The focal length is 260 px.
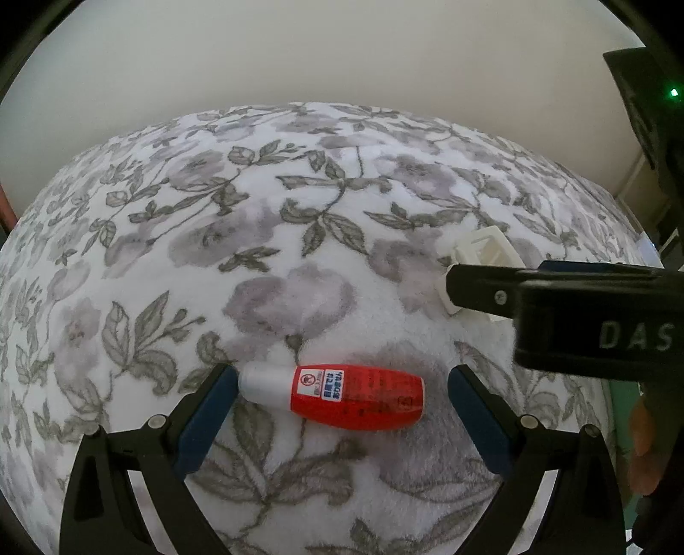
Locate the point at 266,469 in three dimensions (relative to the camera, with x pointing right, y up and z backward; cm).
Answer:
(-3.1, -7.5, -9.1)

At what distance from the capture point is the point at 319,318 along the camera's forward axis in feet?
0.43

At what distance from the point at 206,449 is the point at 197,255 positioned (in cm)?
11.8

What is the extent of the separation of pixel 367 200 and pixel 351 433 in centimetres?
15.3

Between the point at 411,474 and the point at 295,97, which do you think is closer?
the point at 411,474

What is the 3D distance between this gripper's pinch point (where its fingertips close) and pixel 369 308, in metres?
0.03

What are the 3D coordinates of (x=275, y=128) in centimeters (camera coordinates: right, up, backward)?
(-7.5, 19.1, -25.3)

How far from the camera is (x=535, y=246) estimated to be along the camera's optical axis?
17.4 centimetres

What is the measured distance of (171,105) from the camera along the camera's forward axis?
0.30 meters

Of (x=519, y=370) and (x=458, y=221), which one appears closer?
(x=519, y=370)

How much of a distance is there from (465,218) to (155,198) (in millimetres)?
265

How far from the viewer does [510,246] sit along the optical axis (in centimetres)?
13.1

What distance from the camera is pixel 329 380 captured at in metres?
0.10

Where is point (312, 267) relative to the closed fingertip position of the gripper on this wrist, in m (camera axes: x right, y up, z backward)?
(-0.016, 0.049, -0.018)

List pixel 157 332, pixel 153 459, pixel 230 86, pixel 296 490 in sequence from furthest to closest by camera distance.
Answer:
pixel 230 86
pixel 157 332
pixel 296 490
pixel 153 459

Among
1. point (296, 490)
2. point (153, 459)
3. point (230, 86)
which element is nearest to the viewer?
point (153, 459)

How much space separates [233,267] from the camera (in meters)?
0.14

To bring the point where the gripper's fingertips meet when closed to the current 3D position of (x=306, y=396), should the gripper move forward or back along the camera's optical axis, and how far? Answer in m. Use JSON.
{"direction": "back", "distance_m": 0.037}

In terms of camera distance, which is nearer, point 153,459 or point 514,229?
point 153,459

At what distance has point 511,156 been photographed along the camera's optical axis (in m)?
0.28

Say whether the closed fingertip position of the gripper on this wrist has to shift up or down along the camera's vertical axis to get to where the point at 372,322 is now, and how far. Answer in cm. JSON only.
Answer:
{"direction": "up", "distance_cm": 2.0}

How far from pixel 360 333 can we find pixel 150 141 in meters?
0.40

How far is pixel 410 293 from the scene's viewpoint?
14.3 cm

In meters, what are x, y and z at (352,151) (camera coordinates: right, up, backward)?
(0.012, 0.135, -0.225)

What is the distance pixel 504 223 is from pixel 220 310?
220 millimetres

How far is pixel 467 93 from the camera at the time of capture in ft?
0.96

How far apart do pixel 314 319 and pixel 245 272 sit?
1.97 inches
